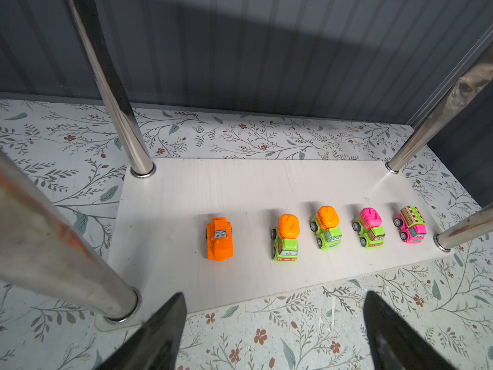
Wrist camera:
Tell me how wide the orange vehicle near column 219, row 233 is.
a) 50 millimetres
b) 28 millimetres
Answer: b
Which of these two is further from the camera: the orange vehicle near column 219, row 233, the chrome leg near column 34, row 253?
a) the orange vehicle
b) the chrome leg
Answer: a
